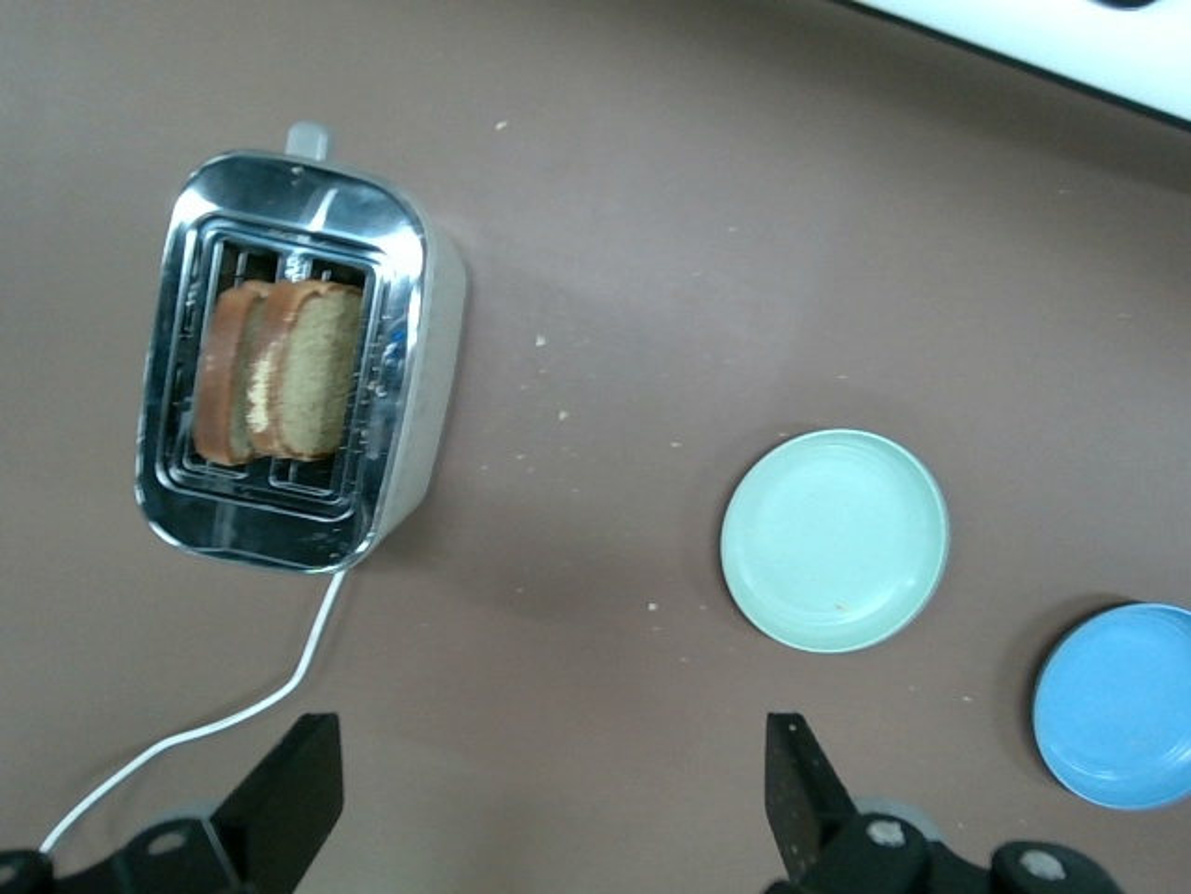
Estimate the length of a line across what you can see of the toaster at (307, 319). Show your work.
True size ≈ 24.5 cm
Endpoints: (267, 567), (332, 165)
Size in pixels = √((332 − 267)² + (567 − 165)²) = 407 px
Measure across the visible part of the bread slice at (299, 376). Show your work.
True size ≈ 10.1 cm
Endpoints: (285, 457), (316, 281)
Size in pixels = √((316 − 285)² + (457 − 281)²) = 179 px
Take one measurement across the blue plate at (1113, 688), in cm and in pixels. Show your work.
True size ≈ 18.8 cm
Endpoints: (1111, 611), (1111, 807)
Size in pixels = 807 − 611 = 196 px
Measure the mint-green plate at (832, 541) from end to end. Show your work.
True size ≈ 20.0 cm
Endpoints: (721, 541), (948, 541)
Size in pixels = 948 − 721 = 227 px
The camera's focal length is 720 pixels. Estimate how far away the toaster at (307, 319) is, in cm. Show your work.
Distance from the camera = focal length × true size / size in pixels = 720 × 24.5 / 407 = 43.3 cm
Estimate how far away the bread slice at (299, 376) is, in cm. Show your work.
Distance from the camera = focal length × true size / size in pixels = 720 × 10.1 / 179 = 40.6 cm
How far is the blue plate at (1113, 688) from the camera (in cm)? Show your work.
Distance from the camera = focal length × true size / size in pixels = 720 × 18.8 / 196 = 69.1 cm
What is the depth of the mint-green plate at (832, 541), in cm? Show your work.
Distance from the camera = focal length × true size / size in pixels = 720 × 20.0 / 227 = 63.4 cm
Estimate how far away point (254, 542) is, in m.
0.441
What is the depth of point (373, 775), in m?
0.654
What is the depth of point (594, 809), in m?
0.668
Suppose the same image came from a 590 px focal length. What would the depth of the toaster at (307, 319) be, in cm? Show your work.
Distance from the camera = focal length × true size / size in pixels = 590 × 24.5 / 407 = 35.5 cm
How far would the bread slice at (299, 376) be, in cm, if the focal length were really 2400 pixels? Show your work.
Distance from the camera = focal length × true size / size in pixels = 2400 × 10.1 / 179 = 135.4 cm
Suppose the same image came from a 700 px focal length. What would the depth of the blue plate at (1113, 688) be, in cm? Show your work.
Distance from the camera = focal length × true size / size in pixels = 700 × 18.8 / 196 = 67.1 cm
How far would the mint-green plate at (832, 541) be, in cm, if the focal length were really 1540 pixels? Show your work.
Distance from the camera = focal length × true size / size in pixels = 1540 × 20.0 / 227 = 135.7 cm
